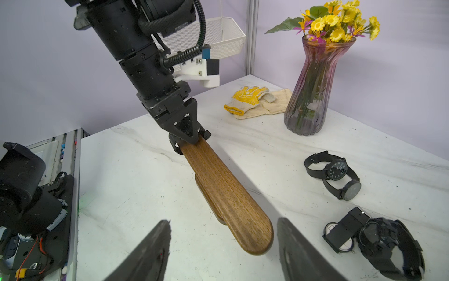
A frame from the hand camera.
**How long would the wooden stand seen at column 234, row 207 be if I held it up to a ruler? Answer in mm. Roughly is fine.**
211

**How far back from the lens is the wooden stand seen at column 234, row 207? Answer in mm. Roughly is fine.**
211

